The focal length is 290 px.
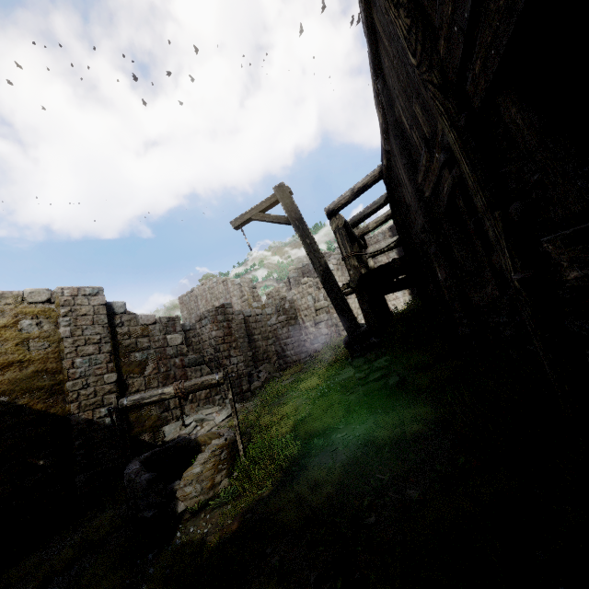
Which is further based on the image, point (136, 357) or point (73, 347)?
point (136, 357)

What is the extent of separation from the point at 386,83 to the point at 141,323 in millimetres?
10757

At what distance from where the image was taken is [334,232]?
10203 millimetres

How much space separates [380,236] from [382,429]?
73.7ft

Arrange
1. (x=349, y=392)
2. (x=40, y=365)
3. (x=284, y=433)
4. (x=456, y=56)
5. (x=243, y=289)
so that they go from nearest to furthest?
1. (x=456, y=56)
2. (x=284, y=433)
3. (x=349, y=392)
4. (x=40, y=365)
5. (x=243, y=289)

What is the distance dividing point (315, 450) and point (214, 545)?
169cm

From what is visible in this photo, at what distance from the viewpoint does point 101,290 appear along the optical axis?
10.3m

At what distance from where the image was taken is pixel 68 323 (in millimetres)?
9289

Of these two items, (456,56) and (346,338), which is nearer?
(456,56)

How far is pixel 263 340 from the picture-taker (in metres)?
22.2

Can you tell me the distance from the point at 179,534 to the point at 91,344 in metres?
7.55

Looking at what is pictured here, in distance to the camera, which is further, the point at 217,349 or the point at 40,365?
the point at 217,349

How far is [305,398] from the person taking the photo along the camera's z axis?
8.45 m

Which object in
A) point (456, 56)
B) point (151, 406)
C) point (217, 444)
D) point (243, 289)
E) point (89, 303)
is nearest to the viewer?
point (456, 56)

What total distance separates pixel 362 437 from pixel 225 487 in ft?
8.81

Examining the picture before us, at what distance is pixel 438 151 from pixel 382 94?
2.54 m

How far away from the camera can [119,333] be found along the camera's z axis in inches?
414

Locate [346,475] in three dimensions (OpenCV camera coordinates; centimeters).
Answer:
(58, 202, 329)

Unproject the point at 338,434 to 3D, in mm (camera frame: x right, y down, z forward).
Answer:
(685, 2199, 4613)

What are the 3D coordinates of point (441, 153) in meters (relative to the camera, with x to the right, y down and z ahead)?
(1.47, -1.42, 2.96)

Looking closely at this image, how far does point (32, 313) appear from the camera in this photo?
8961mm

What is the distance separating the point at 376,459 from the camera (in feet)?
10.5

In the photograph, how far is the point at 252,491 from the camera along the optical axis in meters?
4.16
